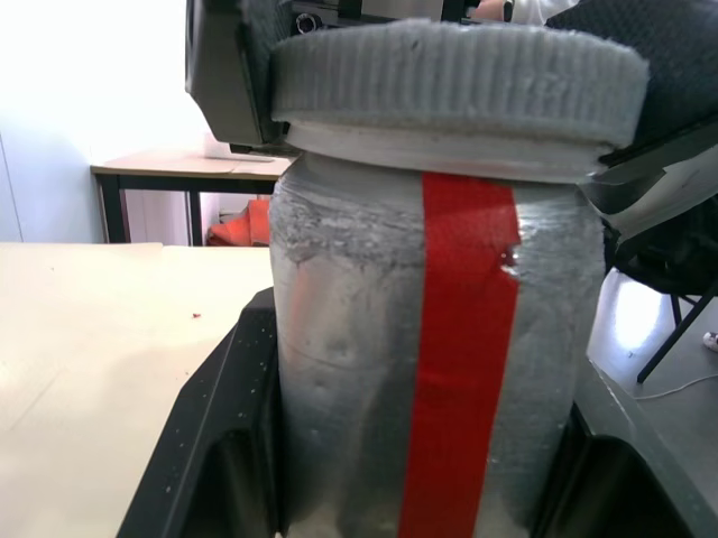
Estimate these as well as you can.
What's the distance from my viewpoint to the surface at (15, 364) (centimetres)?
Seen from the camera, the surface at (15, 364) lies at a depth of 35.3 centimetres.

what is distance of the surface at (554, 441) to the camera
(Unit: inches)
From where the picture was taken, the surface at (554, 441) is about 2.4 inches away.

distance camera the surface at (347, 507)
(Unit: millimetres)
Seen from the camera, the surface at (347, 507) lies at a depth of 62 millimetres.

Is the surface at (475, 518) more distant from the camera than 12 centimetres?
no

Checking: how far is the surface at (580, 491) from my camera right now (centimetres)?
From where the picture was taken, the surface at (580, 491) is about 6.1 centimetres away.

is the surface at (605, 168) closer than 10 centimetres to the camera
yes

